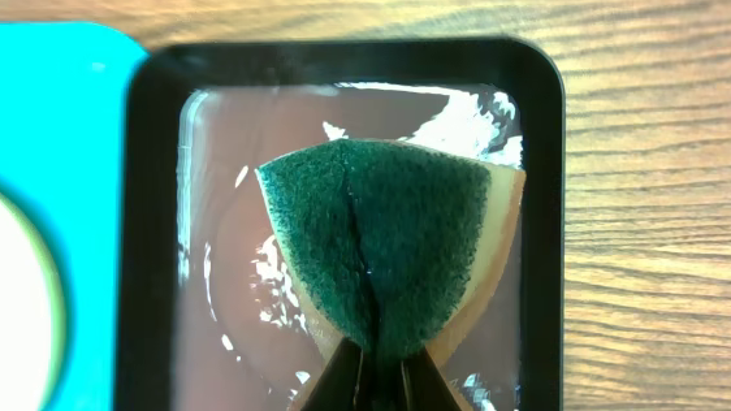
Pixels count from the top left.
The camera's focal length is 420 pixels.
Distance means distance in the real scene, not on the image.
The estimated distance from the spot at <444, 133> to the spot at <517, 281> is eight centimetres.
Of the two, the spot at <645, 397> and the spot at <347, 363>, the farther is the spot at <645, 397>.
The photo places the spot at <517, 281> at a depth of twenty centimetres.
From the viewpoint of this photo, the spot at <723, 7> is nineteen centimetres away.
